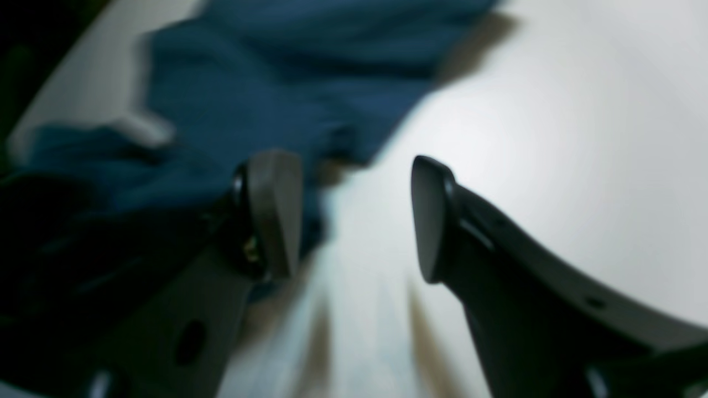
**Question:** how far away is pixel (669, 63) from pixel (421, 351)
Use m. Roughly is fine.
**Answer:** 0.20

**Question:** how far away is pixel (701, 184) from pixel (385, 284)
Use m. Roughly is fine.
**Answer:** 0.16

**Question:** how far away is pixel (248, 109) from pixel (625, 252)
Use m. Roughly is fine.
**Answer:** 0.25

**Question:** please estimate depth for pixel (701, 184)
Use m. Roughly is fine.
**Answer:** 0.14

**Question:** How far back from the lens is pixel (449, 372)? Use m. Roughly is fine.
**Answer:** 0.15

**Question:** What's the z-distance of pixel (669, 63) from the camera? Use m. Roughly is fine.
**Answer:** 0.16

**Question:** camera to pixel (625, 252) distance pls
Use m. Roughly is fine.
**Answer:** 0.14

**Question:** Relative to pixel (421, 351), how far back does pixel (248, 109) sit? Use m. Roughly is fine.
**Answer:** 0.08

